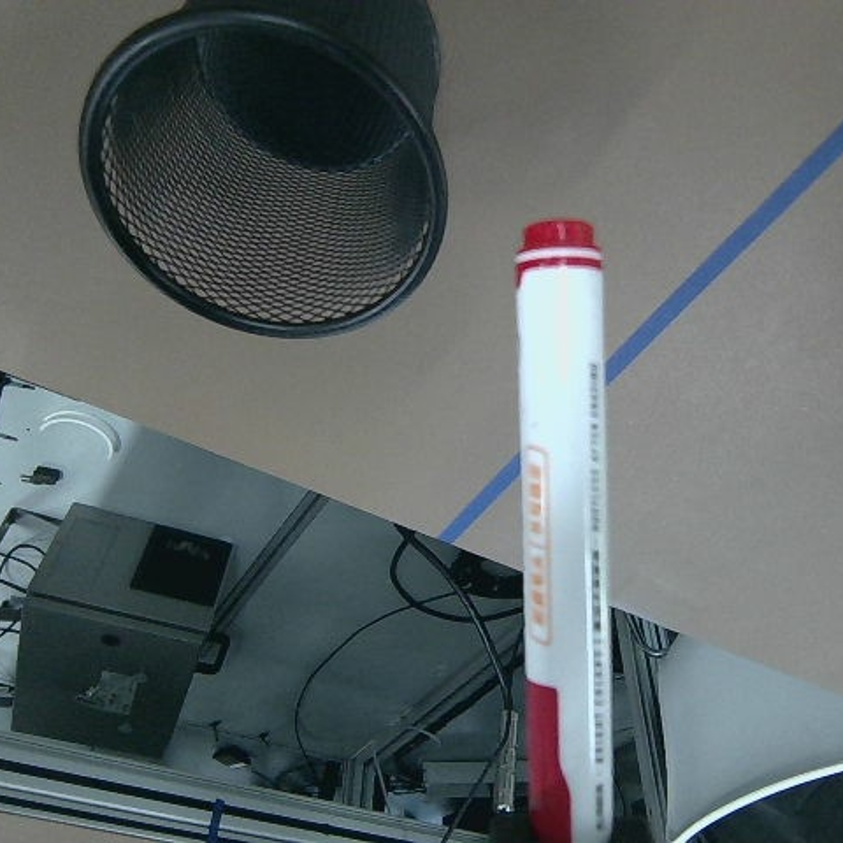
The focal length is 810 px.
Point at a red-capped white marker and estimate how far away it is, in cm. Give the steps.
Pixel: (559, 259)
Endpoints: (524, 532), (605, 530)
Size in pixels = √((605 − 524)² + (532 − 530)²) = 81 px
True size ≈ 1.3 cm
Depth = focal length × true size ÷ size in pixels = 810 × 1.3 ÷ 81 = 13.0 cm
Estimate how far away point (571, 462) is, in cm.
12.8
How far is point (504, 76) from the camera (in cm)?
29.2
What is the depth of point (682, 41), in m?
0.29
